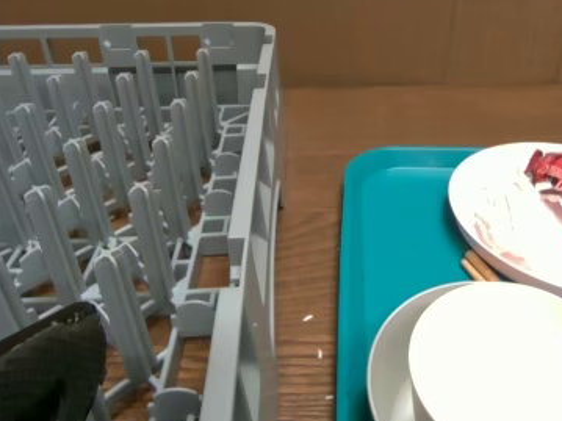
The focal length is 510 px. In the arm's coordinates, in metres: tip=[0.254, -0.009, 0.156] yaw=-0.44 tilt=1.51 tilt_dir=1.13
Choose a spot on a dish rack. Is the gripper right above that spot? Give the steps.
Dish rack: pixel (2, 218)
Going straight down, the gripper lands: below the image
Error right in the image ≈ -0.220 m
Error up in the image ≈ 0.191 m
Image right, in the arm's axes = (cos(yaw), sin(yaw)) = (cos(-0.44), sin(-0.44)) = (0.905, -0.426)
Image up, in the arm's axes = (-sin(yaw), cos(yaw)) = (0.426, 0.905)
Move = error right × image right + error up × image up = -0.220 × (0.905, -0.426) + 0.191 × (0.426, 0.905) = (-0.118, 0.267) m
Target = tip + move = (0.254, -0.009) + (-0.118, 0.267) = (0.136, 0.258) m
Distance to move = √((-0.118)² + 0.267²) = 0.292 m
Lined up (within 0.02 m)? 0.292 ≥ 0.02, so no
